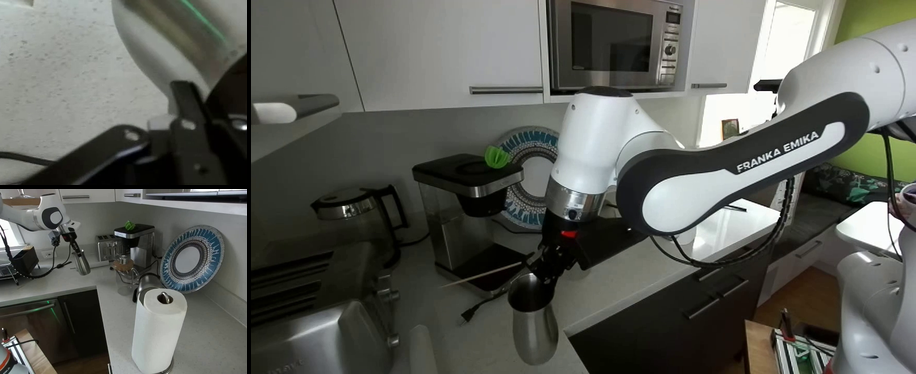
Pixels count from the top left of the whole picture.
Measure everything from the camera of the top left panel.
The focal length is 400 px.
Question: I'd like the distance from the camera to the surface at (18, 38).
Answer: ~37.8 centimetres

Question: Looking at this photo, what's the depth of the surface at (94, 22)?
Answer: ~37.1 centimetres

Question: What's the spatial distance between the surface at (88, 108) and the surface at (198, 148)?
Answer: ~33.0 centimetres

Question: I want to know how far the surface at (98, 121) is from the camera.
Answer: ~44.9 centimetres

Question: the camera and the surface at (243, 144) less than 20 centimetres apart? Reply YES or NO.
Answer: YES

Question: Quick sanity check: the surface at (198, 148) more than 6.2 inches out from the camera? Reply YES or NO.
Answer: NO

